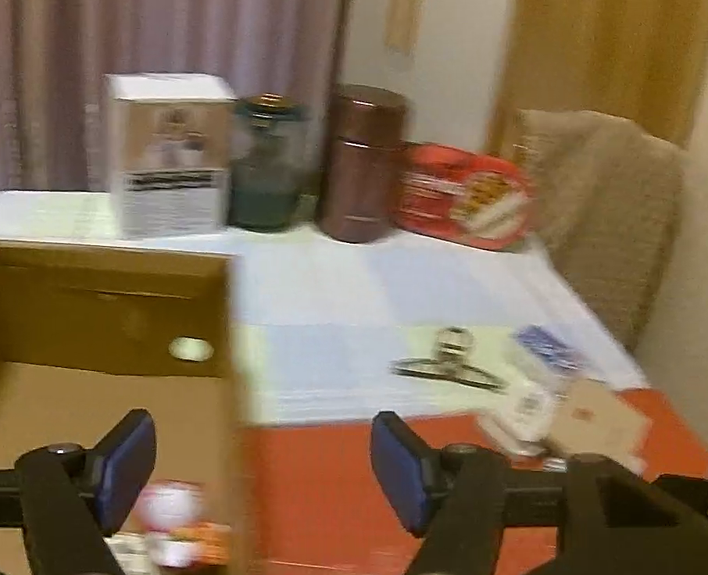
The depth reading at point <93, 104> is 139.2 cm.
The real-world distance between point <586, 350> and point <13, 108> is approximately 149.2 cm.
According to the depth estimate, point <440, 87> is 105.3 cm from the camera.
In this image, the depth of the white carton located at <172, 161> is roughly 65.7 cm.
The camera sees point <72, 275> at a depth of 43.1 cm.
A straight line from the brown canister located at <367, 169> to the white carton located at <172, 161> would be 24.7 cm long.
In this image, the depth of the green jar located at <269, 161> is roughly 72.0 cm.
